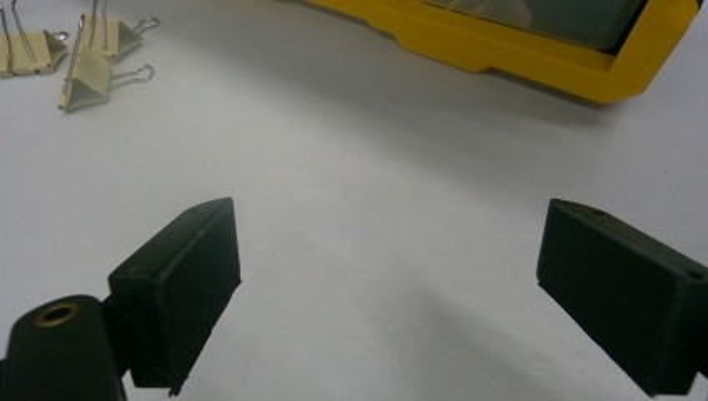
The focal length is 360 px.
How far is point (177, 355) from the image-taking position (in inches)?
2.63

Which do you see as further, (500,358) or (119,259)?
(119,259)

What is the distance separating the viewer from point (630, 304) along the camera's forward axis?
2.79 inches

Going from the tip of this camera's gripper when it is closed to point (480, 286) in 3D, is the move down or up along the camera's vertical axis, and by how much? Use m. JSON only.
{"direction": "down", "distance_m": 0.027}

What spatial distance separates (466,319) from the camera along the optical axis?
0.437 ft

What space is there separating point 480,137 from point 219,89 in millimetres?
157

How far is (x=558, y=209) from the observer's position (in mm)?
88

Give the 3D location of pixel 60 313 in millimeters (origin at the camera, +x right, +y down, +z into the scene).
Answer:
(-49, 19, 61)

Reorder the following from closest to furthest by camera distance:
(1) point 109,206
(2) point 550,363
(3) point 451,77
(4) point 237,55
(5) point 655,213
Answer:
1. (2) point 550,363
2. (5) point 655,213
3. (1) point 109,206
4. (3) point 451,77
5. (4) point 237,55

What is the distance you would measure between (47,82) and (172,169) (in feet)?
0.466

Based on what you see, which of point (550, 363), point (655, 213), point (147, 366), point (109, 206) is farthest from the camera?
point (109, 206)

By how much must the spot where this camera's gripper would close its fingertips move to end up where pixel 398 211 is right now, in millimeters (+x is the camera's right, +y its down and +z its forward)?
(11, -2, 50)

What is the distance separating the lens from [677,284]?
62 mm

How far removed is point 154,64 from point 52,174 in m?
0.098

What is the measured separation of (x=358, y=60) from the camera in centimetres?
22.8

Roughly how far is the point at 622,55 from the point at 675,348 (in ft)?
0.461

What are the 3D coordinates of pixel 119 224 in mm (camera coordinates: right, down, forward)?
(-111, 12, 172)

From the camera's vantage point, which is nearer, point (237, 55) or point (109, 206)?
point (109, 206)

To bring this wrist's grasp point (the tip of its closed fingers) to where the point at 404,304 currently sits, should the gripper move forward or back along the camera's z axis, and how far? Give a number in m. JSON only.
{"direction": "forward", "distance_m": 0.026}

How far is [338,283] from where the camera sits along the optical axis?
14.6cm

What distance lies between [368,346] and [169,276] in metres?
0.086

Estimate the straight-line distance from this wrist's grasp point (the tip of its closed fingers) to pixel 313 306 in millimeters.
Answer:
51

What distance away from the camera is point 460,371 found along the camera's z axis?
0.405 feet

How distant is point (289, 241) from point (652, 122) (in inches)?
7.34

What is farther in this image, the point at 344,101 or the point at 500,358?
the point at 344,101

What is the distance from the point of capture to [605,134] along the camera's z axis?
0.178 metres

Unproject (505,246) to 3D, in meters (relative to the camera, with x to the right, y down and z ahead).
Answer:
(0.062, 0.019, 0.148)
